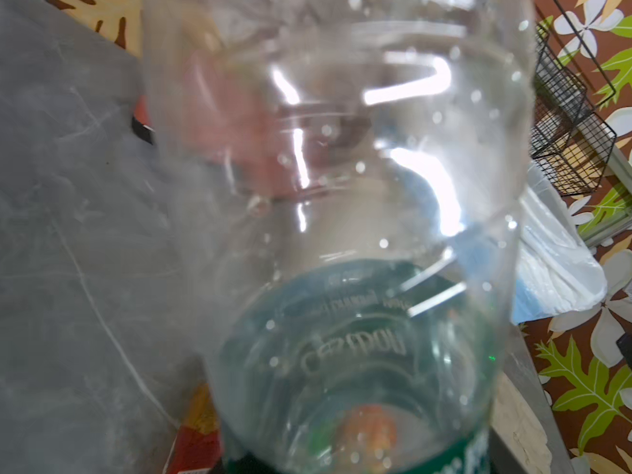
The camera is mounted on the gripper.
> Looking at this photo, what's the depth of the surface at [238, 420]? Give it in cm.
Roughly 16 cm from the viewpoint.
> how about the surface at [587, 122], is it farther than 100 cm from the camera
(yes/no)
no
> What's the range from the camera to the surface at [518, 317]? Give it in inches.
9 in or so.
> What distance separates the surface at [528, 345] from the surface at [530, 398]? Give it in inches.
Around 9 in, point to point.
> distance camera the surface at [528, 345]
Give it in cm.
Depth: 82 cm.
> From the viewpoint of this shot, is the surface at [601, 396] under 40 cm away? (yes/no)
no
